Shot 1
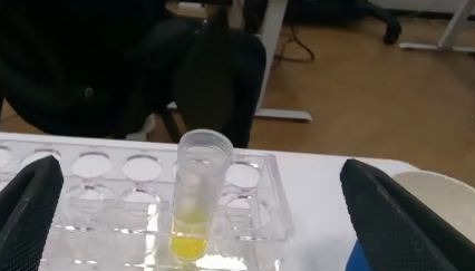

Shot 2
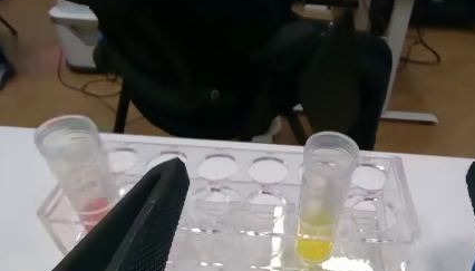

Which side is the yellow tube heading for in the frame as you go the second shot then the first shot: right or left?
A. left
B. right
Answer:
A
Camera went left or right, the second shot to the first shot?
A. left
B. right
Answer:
B
